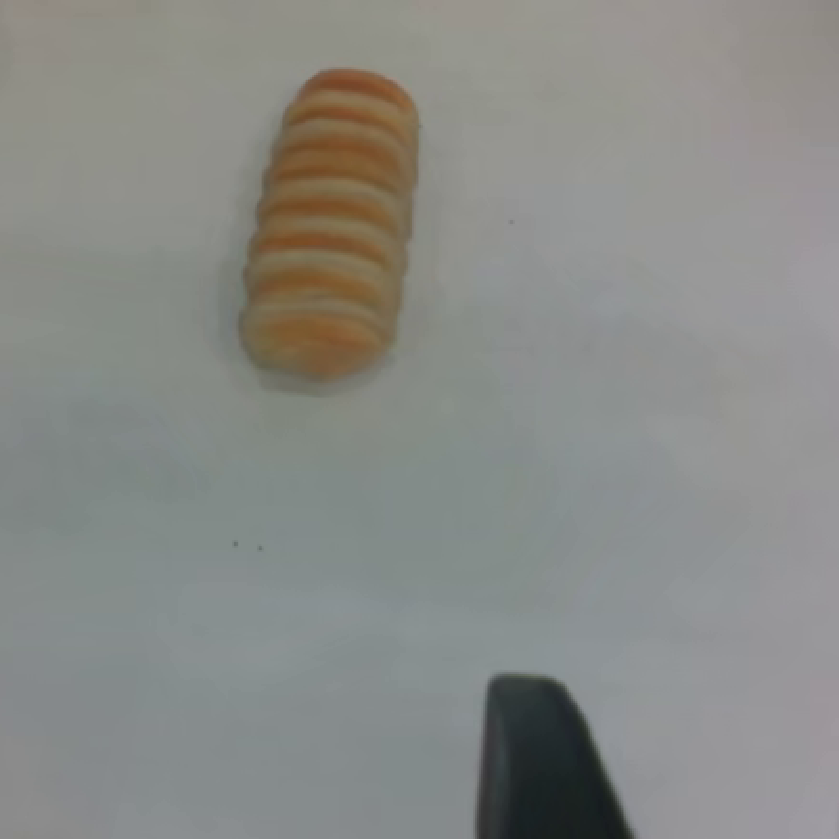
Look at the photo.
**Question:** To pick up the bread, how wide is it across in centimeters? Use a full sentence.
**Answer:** A grasp on the bread requires a jaw opening of about 6.3 centimeters.

